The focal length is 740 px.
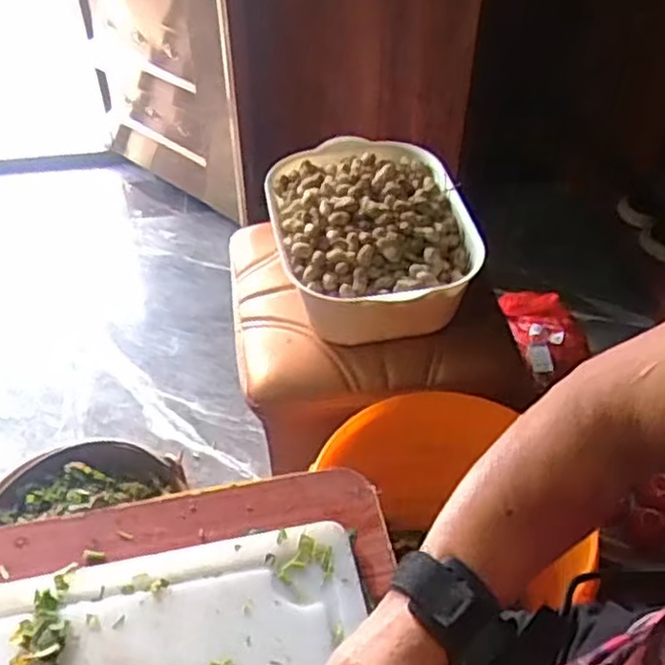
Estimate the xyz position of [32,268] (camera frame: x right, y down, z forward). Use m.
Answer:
(-0.746, -0.158, 1.834)

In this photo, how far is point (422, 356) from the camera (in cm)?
96.6

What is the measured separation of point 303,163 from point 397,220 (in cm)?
21.5

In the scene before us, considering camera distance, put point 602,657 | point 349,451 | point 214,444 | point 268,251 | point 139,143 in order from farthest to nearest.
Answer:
point 139,143, point 214,444, point 268,251, point 349,451, point 602,657

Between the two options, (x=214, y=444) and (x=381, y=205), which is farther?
(x=214, y=444)

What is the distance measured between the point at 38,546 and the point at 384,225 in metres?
0.553

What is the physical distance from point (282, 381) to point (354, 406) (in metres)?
0.094

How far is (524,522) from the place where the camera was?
1.251 ft

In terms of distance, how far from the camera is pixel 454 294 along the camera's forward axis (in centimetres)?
87.2

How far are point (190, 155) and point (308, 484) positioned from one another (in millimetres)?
1499

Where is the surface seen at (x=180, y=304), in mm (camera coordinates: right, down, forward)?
(-334, -62, 1616)

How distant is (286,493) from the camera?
60.2 centimetres

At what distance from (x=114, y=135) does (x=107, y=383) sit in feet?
3.364

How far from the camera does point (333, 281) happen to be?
33.86 inches

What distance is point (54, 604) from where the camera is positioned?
513 millimetres

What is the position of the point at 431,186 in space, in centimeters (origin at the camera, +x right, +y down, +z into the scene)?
(14.0, -20.7, 104.4)

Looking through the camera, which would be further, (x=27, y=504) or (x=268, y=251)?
(x=268, y=251)

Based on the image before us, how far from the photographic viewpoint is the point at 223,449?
127.8 centimetres

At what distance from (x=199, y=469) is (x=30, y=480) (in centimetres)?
31.9

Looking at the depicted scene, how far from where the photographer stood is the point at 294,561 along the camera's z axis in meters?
0.547

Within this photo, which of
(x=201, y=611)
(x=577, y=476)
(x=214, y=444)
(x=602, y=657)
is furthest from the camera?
(x=214, y=444)

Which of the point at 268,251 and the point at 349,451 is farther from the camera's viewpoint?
the point at 268,251

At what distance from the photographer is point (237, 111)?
1767mm
